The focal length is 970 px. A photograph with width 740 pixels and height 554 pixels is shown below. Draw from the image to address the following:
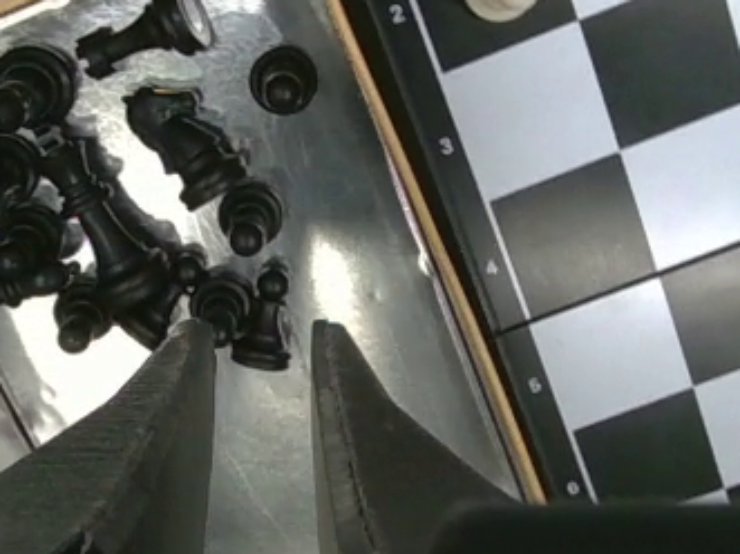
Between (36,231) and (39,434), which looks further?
(39,434)

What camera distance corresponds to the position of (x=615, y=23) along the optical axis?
212 mm

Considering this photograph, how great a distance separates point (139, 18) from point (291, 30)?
35mm

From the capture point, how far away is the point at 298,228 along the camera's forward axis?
237 mm

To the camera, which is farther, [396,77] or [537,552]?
[396,77]

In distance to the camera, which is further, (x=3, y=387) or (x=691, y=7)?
(x=3, y=387)

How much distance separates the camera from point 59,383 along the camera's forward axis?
245mm

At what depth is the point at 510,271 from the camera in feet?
0.758

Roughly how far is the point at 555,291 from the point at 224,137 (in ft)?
0.282

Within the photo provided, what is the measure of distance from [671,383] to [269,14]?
132 mm

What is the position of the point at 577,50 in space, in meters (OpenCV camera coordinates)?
(0.045, -0.050, 0.213)

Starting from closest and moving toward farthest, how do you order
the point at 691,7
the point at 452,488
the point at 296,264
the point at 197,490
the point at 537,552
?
1. the point at 537,552
2. the point at 452,488
3. the point at 197,490
4. the point at 691,7
5. the point at 296,264

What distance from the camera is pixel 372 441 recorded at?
9.7 cm

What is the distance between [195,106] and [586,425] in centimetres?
12.4

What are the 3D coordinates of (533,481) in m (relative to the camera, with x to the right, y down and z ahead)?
(0.039, 0.049, 0.239)

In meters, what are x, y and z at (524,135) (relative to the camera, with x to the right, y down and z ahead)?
(0.034, -0.032, 0.219)

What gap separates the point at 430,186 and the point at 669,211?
56 mm

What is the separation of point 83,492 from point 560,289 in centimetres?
16.7

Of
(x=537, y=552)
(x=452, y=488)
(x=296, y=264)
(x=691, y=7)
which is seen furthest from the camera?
(x=296, y=264)

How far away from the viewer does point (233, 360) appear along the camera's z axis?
23.6cm

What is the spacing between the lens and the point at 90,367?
0.245 m

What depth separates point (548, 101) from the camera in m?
0.217

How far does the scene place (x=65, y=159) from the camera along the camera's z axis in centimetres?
21.6
